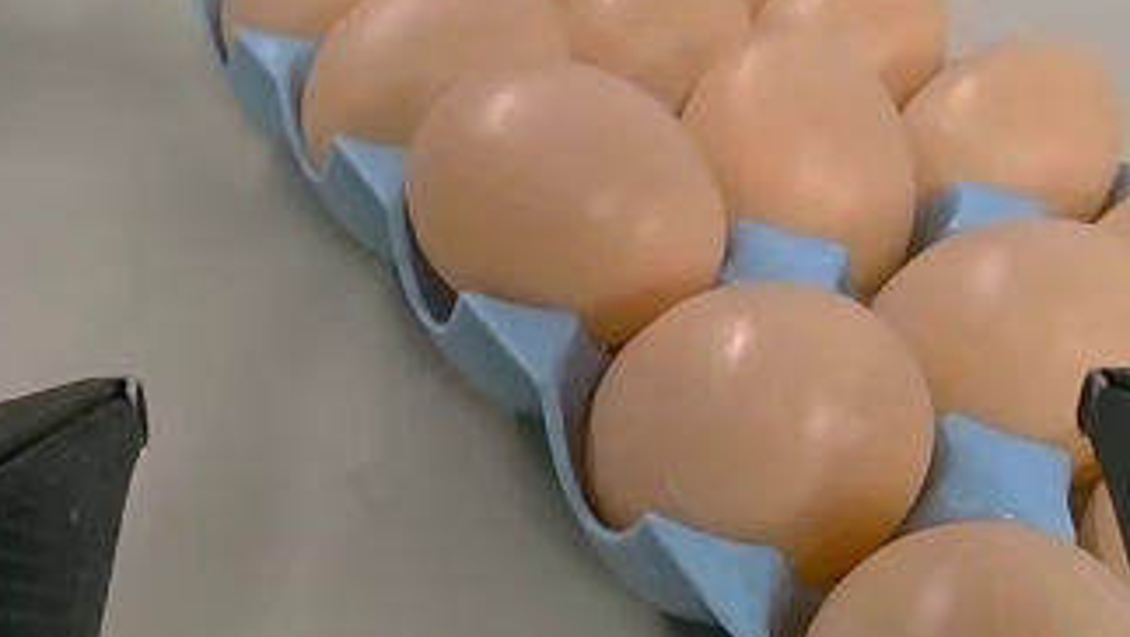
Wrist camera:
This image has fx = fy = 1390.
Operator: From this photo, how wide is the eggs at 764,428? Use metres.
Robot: ~0.044 metres
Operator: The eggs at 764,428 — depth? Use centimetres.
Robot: ~17.7 centimetres
